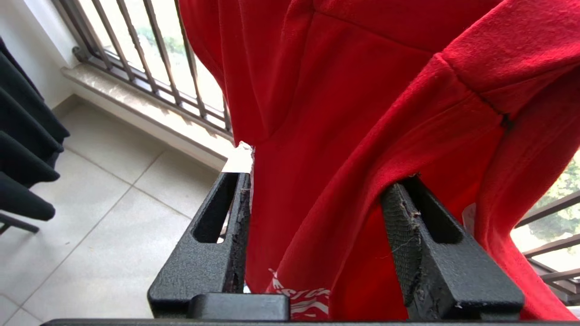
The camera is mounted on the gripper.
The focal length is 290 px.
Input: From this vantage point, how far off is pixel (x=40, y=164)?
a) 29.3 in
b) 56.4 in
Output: a
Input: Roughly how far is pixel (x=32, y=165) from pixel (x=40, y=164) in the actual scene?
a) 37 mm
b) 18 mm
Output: b
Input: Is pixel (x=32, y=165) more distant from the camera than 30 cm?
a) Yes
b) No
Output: a
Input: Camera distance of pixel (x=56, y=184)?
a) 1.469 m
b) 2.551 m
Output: a
